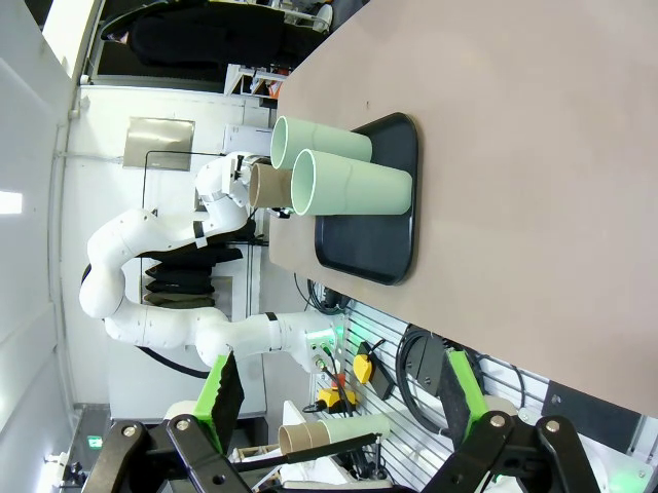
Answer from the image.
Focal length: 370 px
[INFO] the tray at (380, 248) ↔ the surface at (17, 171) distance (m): 3.20
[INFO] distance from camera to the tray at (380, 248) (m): 0.60
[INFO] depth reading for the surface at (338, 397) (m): 0.94
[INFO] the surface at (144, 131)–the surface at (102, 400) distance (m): 3.29
